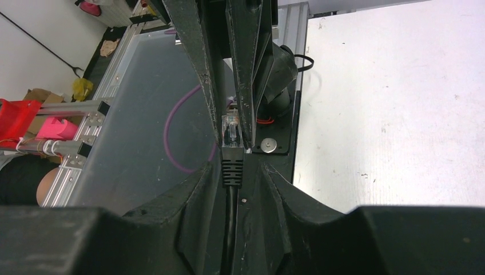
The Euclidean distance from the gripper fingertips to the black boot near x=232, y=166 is 0.5 inches.
